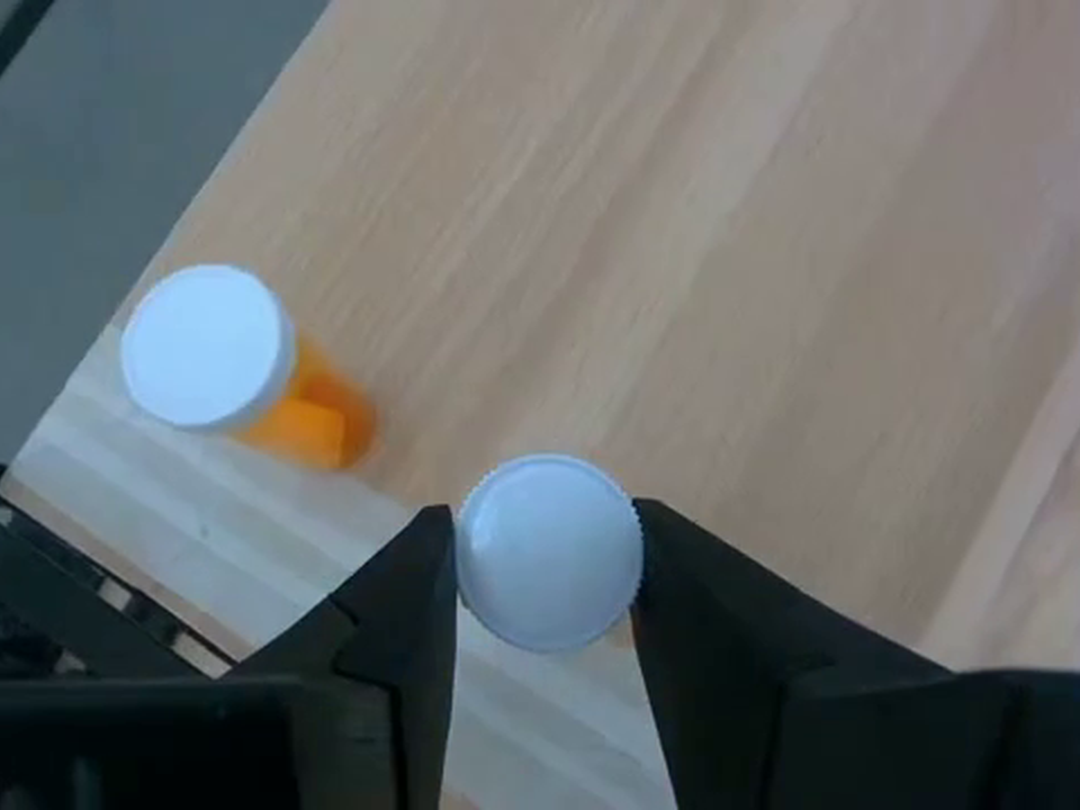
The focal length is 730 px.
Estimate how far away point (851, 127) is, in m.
0.164
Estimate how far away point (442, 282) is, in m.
0.171
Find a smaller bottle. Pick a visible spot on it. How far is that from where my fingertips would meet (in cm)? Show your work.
Where the fingertips would meet: pixel (536, 539), depth: about 11.0 cm
Smaller bottle: pixel (223, 372), depth: about 10.7 cm
Ahead = object depth - fingertip depth = 10.7 - 11.0 = -0.3 cm
Right of the fingertips: about -4.6 cm
Down from the fingertips: about -2.5 cm
Distance = sqrt(ahead^2 + right^2 + down^2) = sqrt((-0.3)^2 + (-4.6)^2 + (-2.5)^2) = 5.2 cm
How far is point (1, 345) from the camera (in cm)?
126.2
